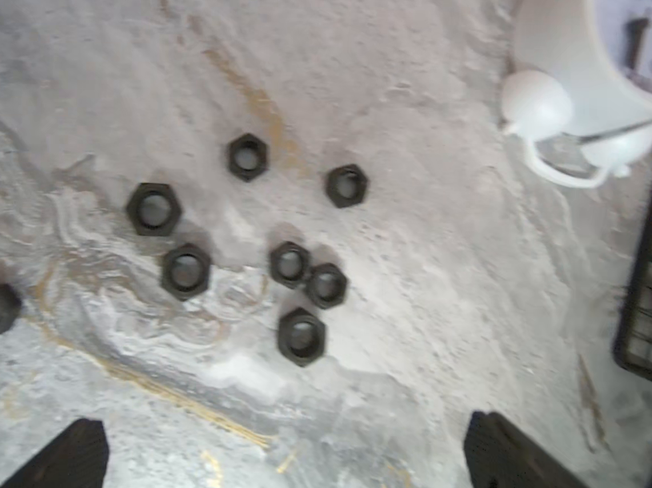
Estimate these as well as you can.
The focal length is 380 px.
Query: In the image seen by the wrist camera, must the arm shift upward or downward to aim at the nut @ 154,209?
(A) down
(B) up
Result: B
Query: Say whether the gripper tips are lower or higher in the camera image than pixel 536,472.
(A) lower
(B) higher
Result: B
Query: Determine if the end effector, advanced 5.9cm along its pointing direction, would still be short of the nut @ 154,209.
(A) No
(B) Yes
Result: B
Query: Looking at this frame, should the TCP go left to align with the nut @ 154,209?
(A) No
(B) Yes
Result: B
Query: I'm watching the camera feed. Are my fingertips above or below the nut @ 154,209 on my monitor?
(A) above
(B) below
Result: B
